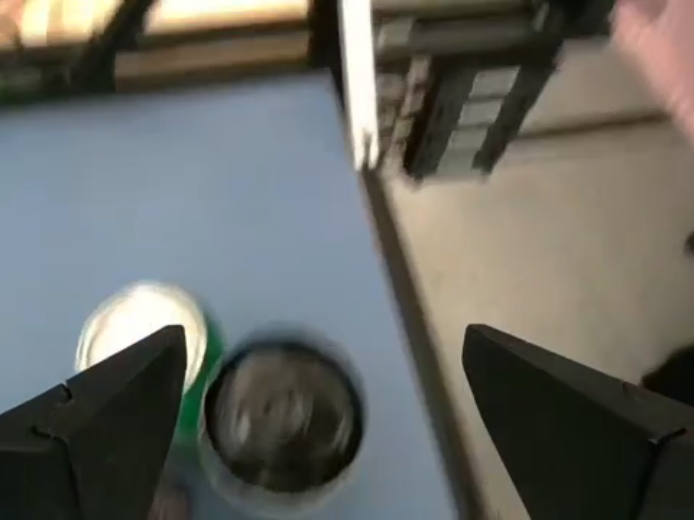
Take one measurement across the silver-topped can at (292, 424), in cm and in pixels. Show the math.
Physical size ~ 5.3 cm
Endpoints: (201, 424), (365, 424)
Size in pixels = 365 - 201 = 164 px
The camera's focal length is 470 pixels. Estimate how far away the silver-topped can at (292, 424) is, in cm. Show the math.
Distance from the camera = focal length * physical size / size in pixels = 470 * 5.3 / 164 = 15.2 cm
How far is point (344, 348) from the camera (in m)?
0.317
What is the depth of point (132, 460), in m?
0.078
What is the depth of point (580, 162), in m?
1.383
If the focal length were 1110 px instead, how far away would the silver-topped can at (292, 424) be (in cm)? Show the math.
Distance from the camera = focal length * physical size / size in pixels = 1110 * 5.3 / 164 = 35.9 cm
